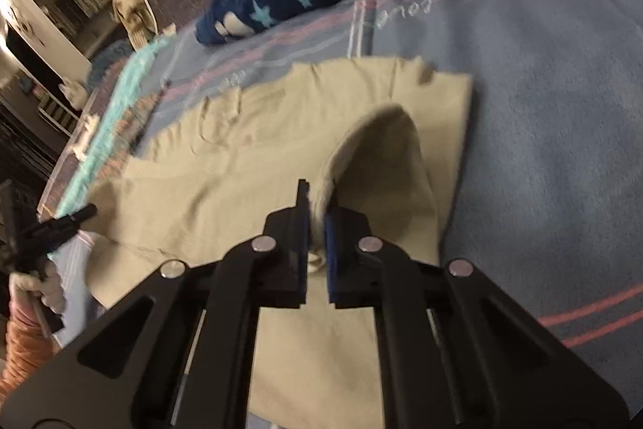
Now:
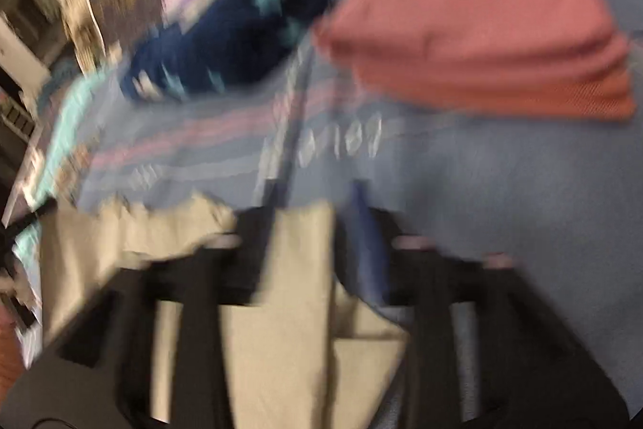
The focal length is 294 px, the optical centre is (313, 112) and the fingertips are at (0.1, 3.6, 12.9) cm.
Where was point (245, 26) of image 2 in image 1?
out of view
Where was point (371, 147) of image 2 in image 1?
[425, 9]
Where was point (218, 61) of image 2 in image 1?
out of view
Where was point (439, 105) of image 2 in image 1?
out of view
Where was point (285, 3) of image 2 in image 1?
out of view
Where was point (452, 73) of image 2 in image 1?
out of view
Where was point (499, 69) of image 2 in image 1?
out of view
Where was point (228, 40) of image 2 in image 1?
out of view
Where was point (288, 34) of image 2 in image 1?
out of view
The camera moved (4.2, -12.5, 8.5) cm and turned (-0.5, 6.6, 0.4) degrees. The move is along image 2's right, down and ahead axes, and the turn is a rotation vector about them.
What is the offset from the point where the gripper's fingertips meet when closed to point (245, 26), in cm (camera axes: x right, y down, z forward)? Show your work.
Match in image 1: out of view, so can't triangulate
Depth by eye ≈ 28.1 cm
Right of the camera ≈ -6.8 cm
Down from the camera ≈ -8.6 cm
From the fingertips = (right, down, depth) − fingertips = (-6.8, -8.6, 28.1) − (0.1, 3.6, 12.9) = (-6.9, -12.2, 15.2) cm
Between the fingers? no
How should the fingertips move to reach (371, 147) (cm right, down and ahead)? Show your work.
Match in image 1: (425, 9)
Lens distortion: too large to triangulate
Depth by eye ≈ 18.4 cm
Right of the camera = (x − centre x) × depth / focal length = (371 − 313) × 18.4 / 294 = 3.6 cm
Down from the camera = (y − centre y) × depth / focal length = (147 − 112) × 18.4 / 294 = 2.2 cm
From the fingertips = (right, down, depth) − fingertips = (3.6, 2.2, 18.4) − (0.1, 3.6, 12.9) = (3.5, -1.4, 5.5) cm
Between the fingers? no
